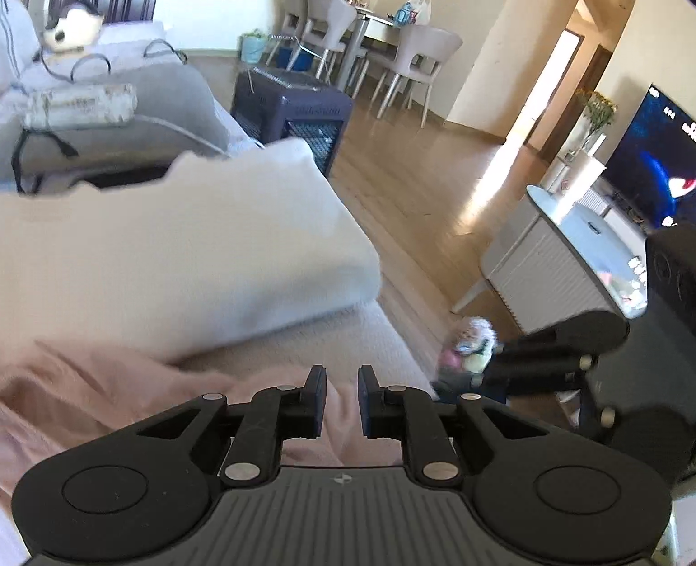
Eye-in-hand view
Comparing the spot at (220, 353) with the spot at (516, 455), the nearer to the camera is the spot at (516, 455).
The range from the camera to the spot at (138, 196) is 24.7 cm.
The depth at the spot at (102, 281) is 18.0 cm.
Looking through the camera, the spot at (448, 185) is about 178.5 cm away.
In camera coordinates, the spot at (296, 422) has a depth of 9.0 cm.
The distance from the camera to the spot at (376, 88) is 261.1 cm.
Taking depth into account, the spot at (296, 422) and the spot at (138, 196) are 25.5 cm apart.
